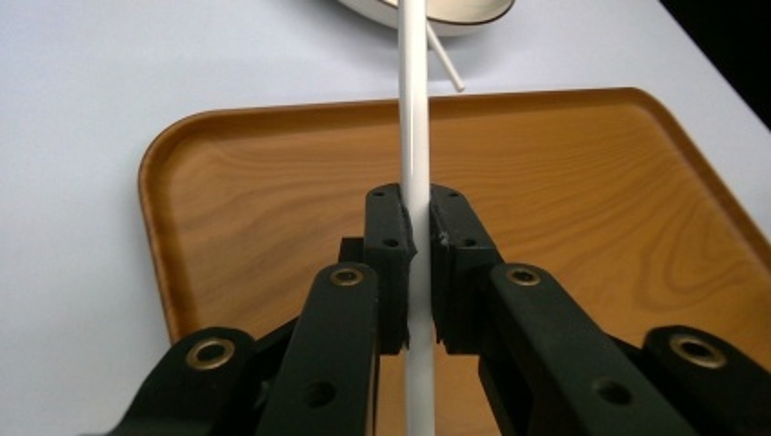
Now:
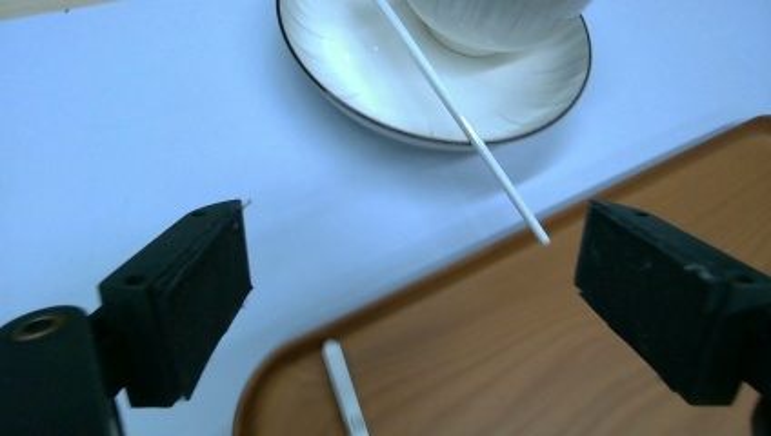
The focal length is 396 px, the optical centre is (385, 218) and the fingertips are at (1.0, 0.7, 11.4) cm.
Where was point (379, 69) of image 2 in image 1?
out of view
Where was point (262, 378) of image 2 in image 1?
[176, 136]
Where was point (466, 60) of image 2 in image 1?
out of view
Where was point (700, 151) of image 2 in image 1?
[589, 97]
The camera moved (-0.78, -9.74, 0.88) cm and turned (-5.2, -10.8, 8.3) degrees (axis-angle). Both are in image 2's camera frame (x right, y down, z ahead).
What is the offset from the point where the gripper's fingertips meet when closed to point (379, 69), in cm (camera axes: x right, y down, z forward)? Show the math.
In image 1: out of view, so can't triangulate
Depth ≈ 22.9 cm
Right of the camera = (x - centre x) * depth / focal length = (379 - 385) * 22.9 / 396 = -0.3 cm
Down from the camera = (y - centre y) * depth / focal length = (69 - 218) * 22.9 / 396 = -8.6 cm
Offset = (right, down, depth) - fingertips = (-0.3, -8.6, 22.9) - (1.0, 0.7, 11.4) = (-1.3, -9.3, 11.5) cm
Would closing now pinch that exact spot? no
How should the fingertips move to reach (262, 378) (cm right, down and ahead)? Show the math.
In image 1: (176, 136)
Lens distortion: small
Corrected for the turn = (176, 136) rotated by (5.2, 10.8, -8.3) degrees = (249, 130)
Parallax in y = 130 - 378 = -248 px
Pixels from centre = 130 - 218 = -88 px
Depth = (focal length * move down - pixels from centre * move ahead) / parallax = (396 * (-9.74) - (-88) * 0.88) / (-248) = (-3857.04 - (-77.44)) / (-248) = -3779.6 / (-248) = 15.2 cm
Right of the camera = (x - centre x) * depth / focal length = (262 - 385) * 15.2 / 396 = -4.7 cm
Down from the camera = (y - centre y) * depth / focal length = (378 - 218) * 15.2 / 396 = 6.1 cm
Offset = (right, down, depth) - fingertips = (-4.7, 6.1, 15.2) - (1.0, 0.7, 11.4) = (-5.7, 5.4, 3.8) cm
Would closing now pinch that exact spot? no
